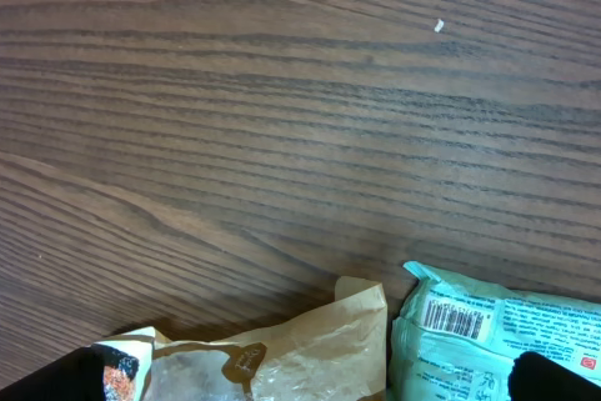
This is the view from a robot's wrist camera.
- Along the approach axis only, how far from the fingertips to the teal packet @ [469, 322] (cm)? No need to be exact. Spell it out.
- seven centimetres
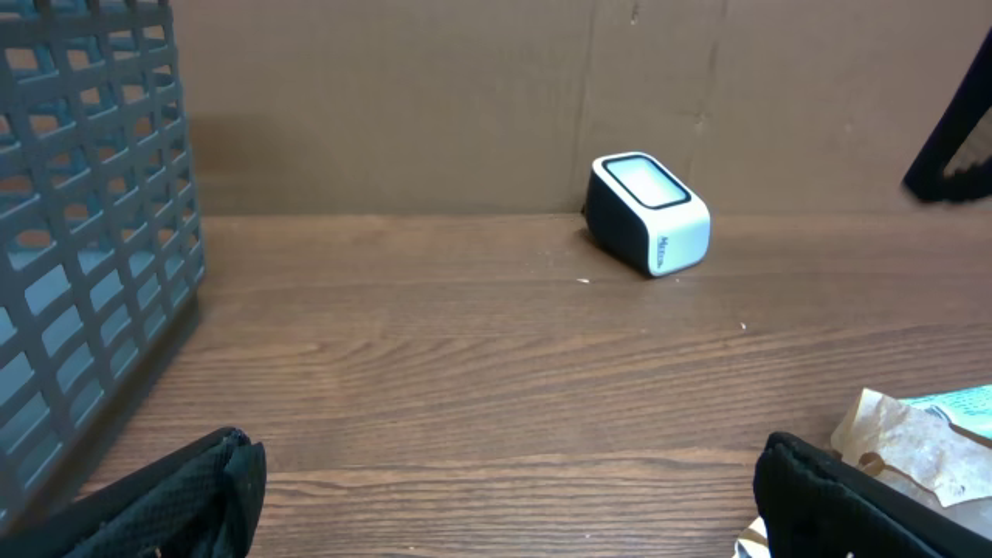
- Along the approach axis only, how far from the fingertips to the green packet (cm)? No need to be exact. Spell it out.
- eighteen centimetres
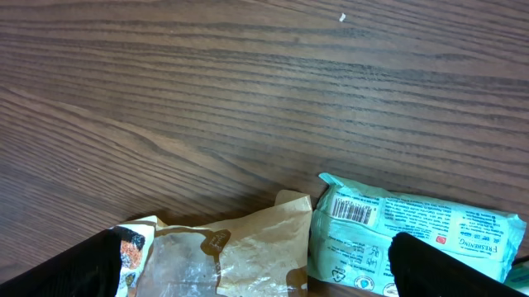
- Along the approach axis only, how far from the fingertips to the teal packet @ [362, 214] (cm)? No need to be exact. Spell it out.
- seven centimetres
